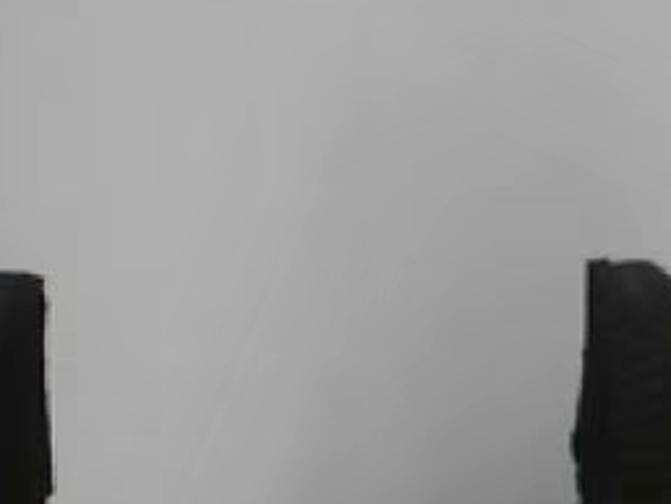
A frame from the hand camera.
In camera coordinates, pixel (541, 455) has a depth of 0.364 m.
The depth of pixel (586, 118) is 0.416 m.
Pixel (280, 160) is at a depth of 0.408 m.
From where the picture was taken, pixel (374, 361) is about 0.377 m away.
